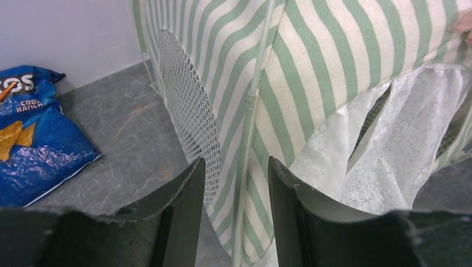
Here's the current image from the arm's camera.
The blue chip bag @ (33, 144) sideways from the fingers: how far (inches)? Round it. left 13
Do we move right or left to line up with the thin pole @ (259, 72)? right
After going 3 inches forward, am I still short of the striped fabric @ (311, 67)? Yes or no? No.
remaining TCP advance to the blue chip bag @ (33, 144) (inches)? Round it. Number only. 6
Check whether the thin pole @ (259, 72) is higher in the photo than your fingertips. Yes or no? Yes.
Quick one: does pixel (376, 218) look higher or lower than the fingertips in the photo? Lower.
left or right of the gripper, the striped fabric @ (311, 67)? right
